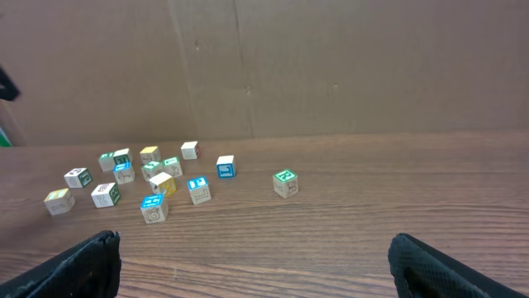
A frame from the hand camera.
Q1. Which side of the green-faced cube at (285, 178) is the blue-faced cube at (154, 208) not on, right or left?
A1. right

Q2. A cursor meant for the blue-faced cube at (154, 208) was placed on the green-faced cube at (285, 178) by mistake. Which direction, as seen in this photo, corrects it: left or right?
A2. left

